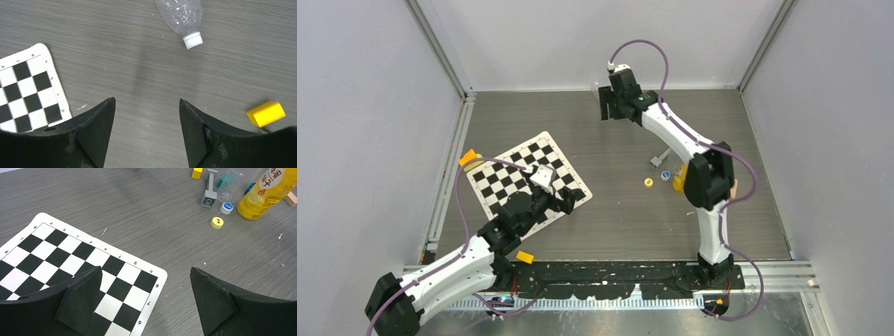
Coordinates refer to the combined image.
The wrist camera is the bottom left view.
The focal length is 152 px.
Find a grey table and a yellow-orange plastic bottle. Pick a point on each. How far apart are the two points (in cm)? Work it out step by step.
Grey table: at (158, 220), depth ≈ 38.2 cm
Yellow-orange plastic bottle: at (269, 190), depth ≈ 33.3 cm
Gap across the image ≈ 25.3 cm
Depth gap = 38.2 - 33.3 = 4.9 cm
Total distance = √(gap across the image² + depth gap²) = √(25.3² + 4.9²) = 25.8 cm
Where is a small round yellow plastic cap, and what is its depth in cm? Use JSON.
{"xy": [217, 222], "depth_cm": 38.0}
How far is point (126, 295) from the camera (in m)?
0.283
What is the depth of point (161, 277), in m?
0.306
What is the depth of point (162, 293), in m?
0.292
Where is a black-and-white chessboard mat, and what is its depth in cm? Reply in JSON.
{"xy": [70, 262], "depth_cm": 30.7}
